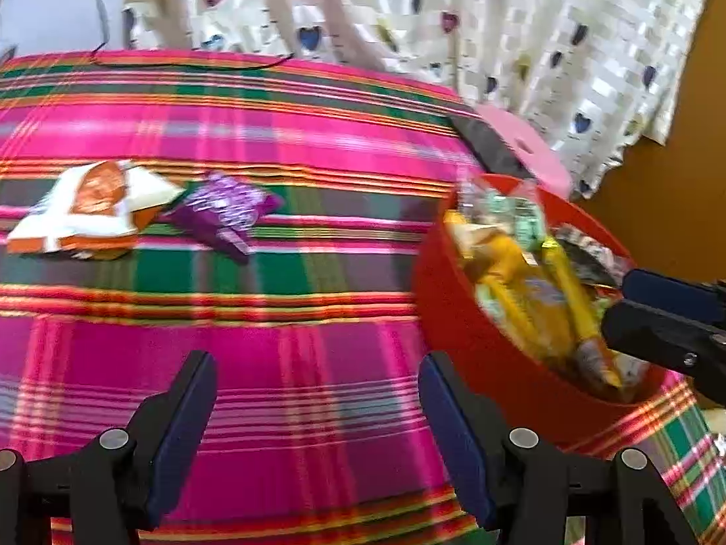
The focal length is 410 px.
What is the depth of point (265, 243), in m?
0.28
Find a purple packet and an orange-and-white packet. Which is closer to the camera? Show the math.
Purple packet: pixel (219, 212), depth ≈ 24.3 cm
Orange-and-white packet: pixel (95, 209), depth ≈ 19.5 cm
Comparison: 19.5 < 24.3
Answer: orange-and-white packet
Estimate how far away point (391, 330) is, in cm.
24.4
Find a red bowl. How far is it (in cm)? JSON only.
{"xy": [538, 399], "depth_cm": 18.2}
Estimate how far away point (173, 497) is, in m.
0.07
